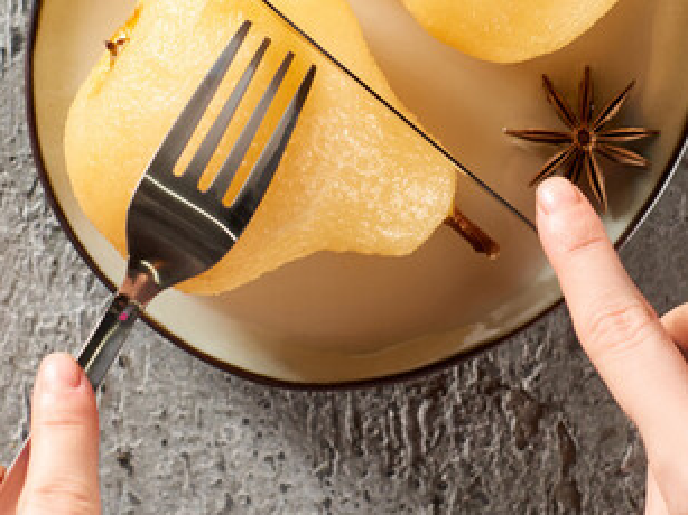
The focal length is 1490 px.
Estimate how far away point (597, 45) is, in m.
0.367
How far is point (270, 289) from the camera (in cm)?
37.1
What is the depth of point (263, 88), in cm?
33.9
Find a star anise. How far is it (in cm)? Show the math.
Position in the image: (586, 139)
Edges: (505, 130), (644, 166)
Size in the image = √((644 − 505)² + (166 − 130)²) = 144 px
Actual size ≈ 3.5 cm
Depth = focal length × actual size / size in the image = 1490 × 3.5 / 144 = 36.2 cm
